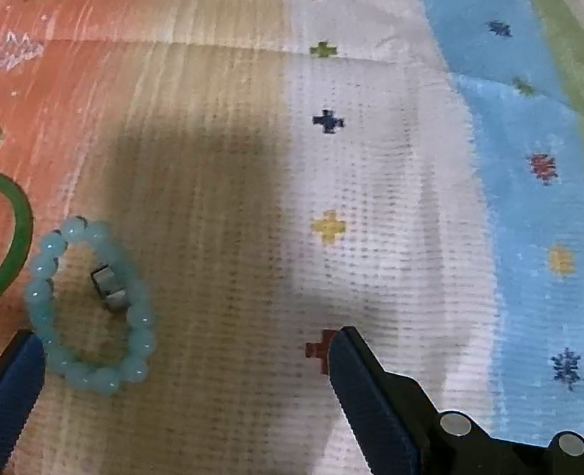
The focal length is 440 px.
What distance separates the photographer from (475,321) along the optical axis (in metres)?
0.192

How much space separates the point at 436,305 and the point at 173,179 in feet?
0.440

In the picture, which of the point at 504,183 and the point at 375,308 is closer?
the point at 375,308

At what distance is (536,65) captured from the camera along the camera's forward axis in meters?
0.284

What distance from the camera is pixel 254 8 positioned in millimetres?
259

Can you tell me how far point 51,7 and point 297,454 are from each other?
0.302 m

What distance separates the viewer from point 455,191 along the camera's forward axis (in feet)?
0.719

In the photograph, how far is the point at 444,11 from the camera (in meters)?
0.288

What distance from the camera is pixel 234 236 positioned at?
19.3 cm

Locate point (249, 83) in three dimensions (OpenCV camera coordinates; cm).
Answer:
(-2.1, -8.4, 23.0)

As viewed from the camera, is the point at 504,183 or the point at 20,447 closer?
the point at 20,447

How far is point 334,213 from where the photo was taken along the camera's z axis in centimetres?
20.5

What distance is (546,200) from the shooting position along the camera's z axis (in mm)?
232

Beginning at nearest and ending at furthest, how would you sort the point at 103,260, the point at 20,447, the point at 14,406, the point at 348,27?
1. the point at 14,406
2. the point at 20,447
3. the point at 103,260
4. the point at 348,27

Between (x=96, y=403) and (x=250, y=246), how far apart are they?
0.305ft

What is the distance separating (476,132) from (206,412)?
0.677 ft

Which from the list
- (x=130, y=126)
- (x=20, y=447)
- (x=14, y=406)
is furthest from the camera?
(x=130, y=126)

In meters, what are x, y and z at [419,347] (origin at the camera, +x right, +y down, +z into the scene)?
(0.057, 0.047, 0.182)

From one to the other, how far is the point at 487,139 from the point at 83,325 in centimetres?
23.5

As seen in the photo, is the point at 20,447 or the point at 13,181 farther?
the point at 13,181

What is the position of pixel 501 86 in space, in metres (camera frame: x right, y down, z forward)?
(0.146, -0.097, 0.263)

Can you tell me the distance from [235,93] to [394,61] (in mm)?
103

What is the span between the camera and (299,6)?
0.265m
